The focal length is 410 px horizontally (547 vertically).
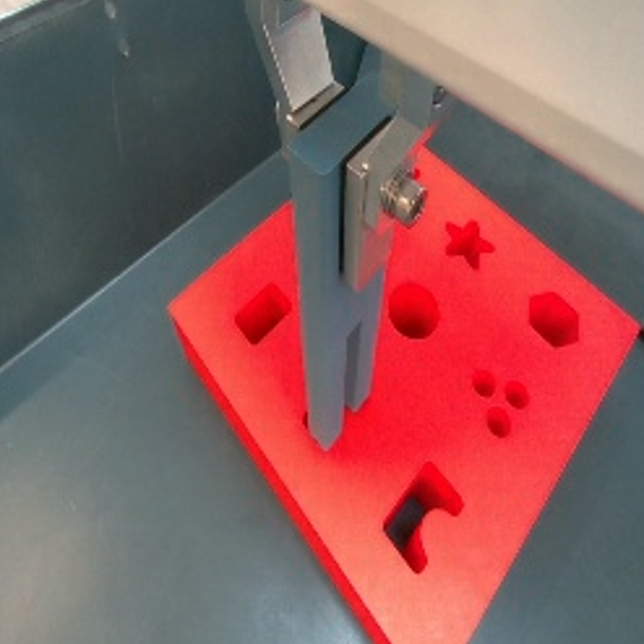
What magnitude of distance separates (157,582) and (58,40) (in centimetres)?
27.2

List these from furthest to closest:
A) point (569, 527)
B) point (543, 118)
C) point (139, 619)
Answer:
point (569, 527)
point (139, 619)
point (543, 118)

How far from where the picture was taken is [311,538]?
0.236m

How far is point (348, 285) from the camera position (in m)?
0.155

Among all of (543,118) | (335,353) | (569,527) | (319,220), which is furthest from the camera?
(569,527)

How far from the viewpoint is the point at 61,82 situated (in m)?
0.276

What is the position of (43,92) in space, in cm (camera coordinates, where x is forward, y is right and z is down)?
(27.1, -18.8, -11.6)

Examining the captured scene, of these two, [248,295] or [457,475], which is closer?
[457,475]

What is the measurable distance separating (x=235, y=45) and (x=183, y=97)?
0.058 m

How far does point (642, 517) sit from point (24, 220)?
0.451m

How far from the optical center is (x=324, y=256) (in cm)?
13.4

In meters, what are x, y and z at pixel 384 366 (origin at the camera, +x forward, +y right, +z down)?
(0.257, 0.039, 0.021)

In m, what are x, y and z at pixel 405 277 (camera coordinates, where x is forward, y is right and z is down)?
(0.287, 0.059, -0.023)

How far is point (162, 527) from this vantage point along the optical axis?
260mm

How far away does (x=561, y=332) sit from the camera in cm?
28.8

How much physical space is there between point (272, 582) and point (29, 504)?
0.166m

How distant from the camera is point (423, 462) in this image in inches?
9.07

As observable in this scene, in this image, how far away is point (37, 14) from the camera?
25.8 centimetres

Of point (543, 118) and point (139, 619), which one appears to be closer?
point (543, 118)

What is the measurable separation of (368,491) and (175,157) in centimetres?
26.5

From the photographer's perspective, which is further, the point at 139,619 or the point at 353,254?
the point at 139,619

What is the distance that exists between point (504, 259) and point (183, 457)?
0.826ft

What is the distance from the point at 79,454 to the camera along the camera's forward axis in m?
0.279
